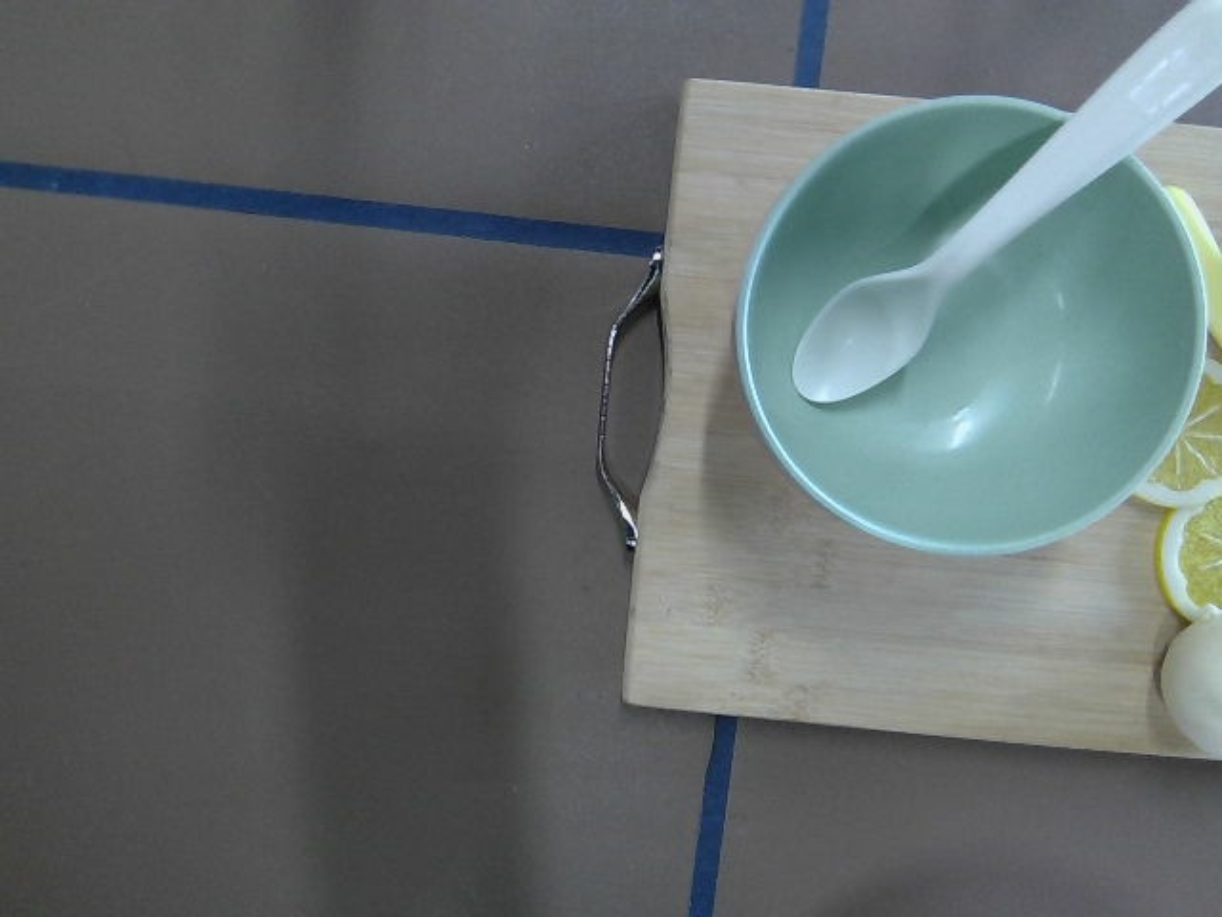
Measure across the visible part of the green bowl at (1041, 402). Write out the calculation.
Physical span ~ 13.5 cm
Edge pixels: (777, 204), (1166, 450)
Span in pixels = sqrt((1166 - 777)**2 + (450 - 204)**2) = 460 px
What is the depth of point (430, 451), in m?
0.354
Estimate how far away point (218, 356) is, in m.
0.352
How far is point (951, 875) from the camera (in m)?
0.359
